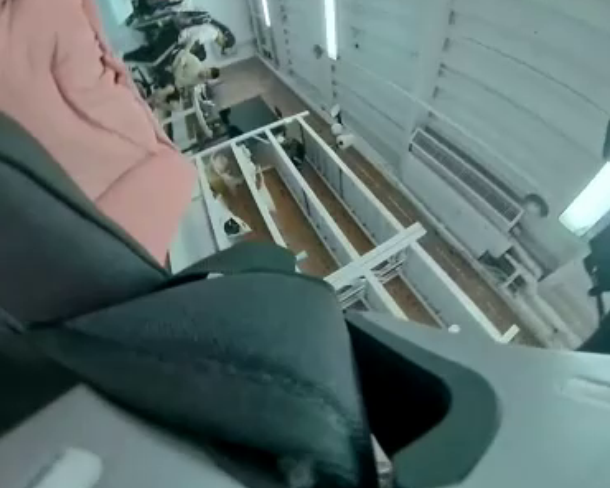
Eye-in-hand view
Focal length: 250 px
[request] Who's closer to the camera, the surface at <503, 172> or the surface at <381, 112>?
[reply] The surface at <503, 172>
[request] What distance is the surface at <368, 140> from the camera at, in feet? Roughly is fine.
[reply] 11 feet
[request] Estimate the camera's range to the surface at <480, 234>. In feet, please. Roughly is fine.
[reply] 7 feet
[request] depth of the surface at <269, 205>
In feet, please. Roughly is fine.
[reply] 8 feet
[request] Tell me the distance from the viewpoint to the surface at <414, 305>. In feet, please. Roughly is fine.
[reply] 7 feet
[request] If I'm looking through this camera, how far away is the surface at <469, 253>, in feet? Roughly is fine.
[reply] 7 feet
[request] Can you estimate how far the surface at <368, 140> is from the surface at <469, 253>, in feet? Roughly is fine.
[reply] 7 feet
